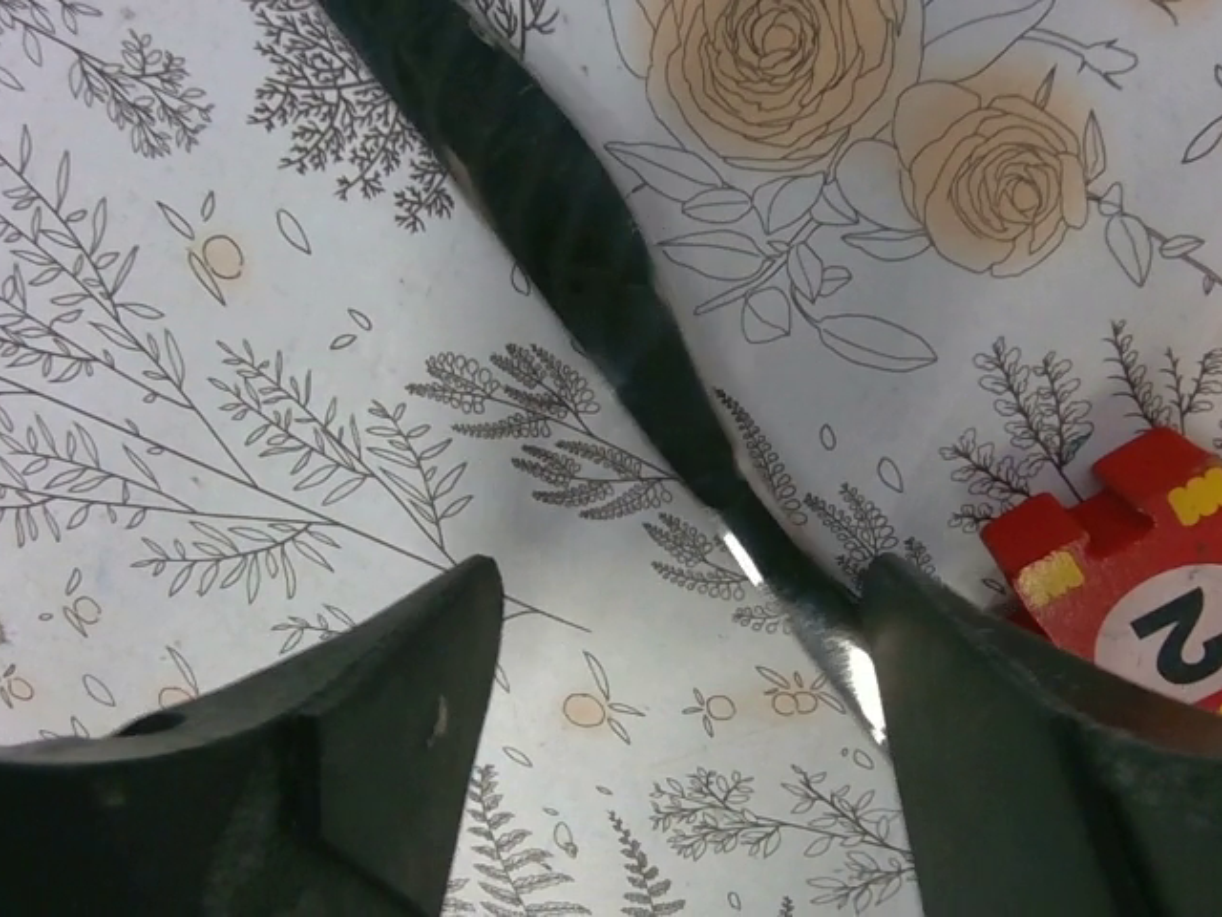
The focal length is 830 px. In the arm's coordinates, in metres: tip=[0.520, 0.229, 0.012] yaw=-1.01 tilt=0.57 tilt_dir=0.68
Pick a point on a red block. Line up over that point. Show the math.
Red block: pixel (1207, 595)
Going straight down, the gripper lands at: (683, 558)
Offset right in the picture ≈ 0.085 m
Offset up in the picture ≈ 0.003 m
Picture right, in the arm's axes = (cos(yaw), sin(yaw)) = (cos(-1.01), sin(-1.01)) = (0.532, -0.847)
Picture up, in the arm's axes = (-sin(yaw), cos(yaw)) = (0.847, 0.532)
Move = offset right * picture right + offset up * picture up = 0.085 * (0.532, -0.847) + 0.003 * (0.847, 0.532) = (0.048, -0.070) m
Goal = tip + move = (0.520, 0.229) + (0.048, -0.070) = (0.568, 0.159) m
Distance to move = sqrt(0.048^2 + (-0.070)^2) = 0.085 m
Lined up before the move (within 0.02 m)? 0.085 >= 0.02, so no
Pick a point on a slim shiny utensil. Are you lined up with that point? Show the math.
Slim shiny utensil: pixel (615, 287)
Going straight down, the gripper lands at: (683, 558)
Offset right in the picture ≈ -0.011 m
Offset up in the picture ≈ 0.050 m
Picture right, in the arm's axes = (cos(yaw), sin(yaw)) = (cos(-1.01), sin(-1.01)) = (0.532, -0.847)
Picture up, in the arm's axes = (-sin(yaw), cos(yaw)) = (0.847, 0.532)
Move = offset right * picture right + offset up * picture up = -0.011 * (0.532, -0.847) + 0.050 * (0.847, 0.532) = (0.036, 0.036) m
Goal = tip + move = (0.520, 0.229) + (0.036, 0.036) = (0.556, 0.265) m
Distance to move = sqrt(0.036^2 + 0.036^2) = 0.051 m
Lined up (within 0.02 m)? 0.051 >= 0.02, so no
